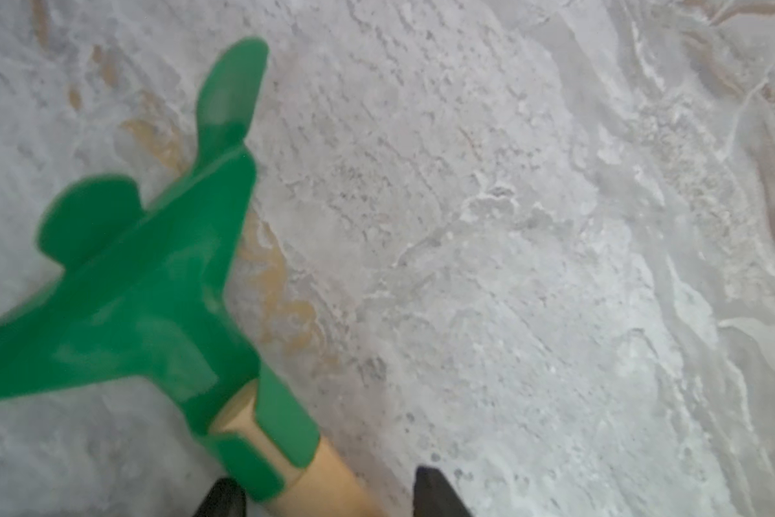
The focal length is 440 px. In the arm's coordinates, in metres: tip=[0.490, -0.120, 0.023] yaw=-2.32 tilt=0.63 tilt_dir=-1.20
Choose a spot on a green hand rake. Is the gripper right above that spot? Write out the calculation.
Green hand rake: at (136, 304)
Where the gripper would land: (328, 489)
Offset right in the image: about -0.041 m
Offset up in the image: about 0.038 m
Image right, in the arm's axes = (cos(yaw), sin(yaw)) = (cos(-2.32), sin(-2.32)) = (-0.681, -0.732)
Image up, in the arm's axes = (-sin(yaw), cos(yaw)) = (0.732, -0.681)
Move = offset right * image right + offset up * image up = -0.041 * (-0.681, -0.732) + 0.038 * (0.732, -0.681) = (0.056, 0.004) m
Goal = tip + move = (0.490, -0.120) + (0.056, 0.004) = (0.546, -0.116) m
Distance to move = sqrt(0.056^2 + 0.004^2) = 0.056 m
Lined up (within 0.02 m)? 0.056 >= 0.02, so no
